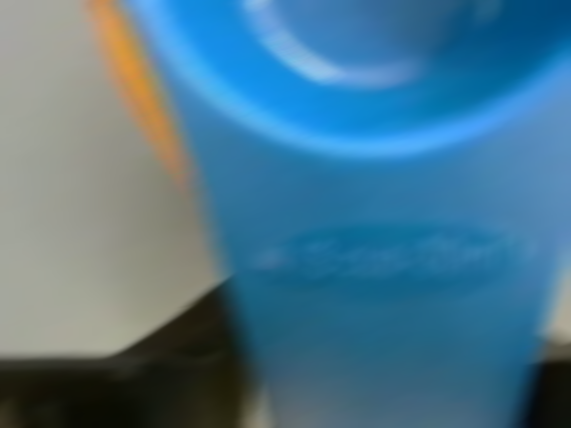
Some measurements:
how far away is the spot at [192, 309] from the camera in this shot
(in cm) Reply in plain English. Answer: From where the picture was taken, the spot at [192, 309] is about 7.3 centimetres away.
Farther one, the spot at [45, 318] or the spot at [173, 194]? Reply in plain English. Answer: Out of the spot at [45, 318] and the spot at [173, 194], the one further from the camera is the spot at [45, 318].
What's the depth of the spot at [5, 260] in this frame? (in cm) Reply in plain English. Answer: The depth at the spot at [5, 260] is 16.6 centimetres.
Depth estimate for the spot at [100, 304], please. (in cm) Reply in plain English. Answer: The depth of the spot at [100, 304] is 16.4 centimetres.
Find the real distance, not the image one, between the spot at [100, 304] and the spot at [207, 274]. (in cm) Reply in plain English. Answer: From the spot at [100, 304] to the spot at [207, 274] it is 5.2 centimetres.
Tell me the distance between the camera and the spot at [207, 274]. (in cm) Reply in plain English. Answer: In camera coordinates, the spot at [207, 274] has a depth of 14.9 centimetres.
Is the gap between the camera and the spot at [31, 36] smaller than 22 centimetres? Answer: yes
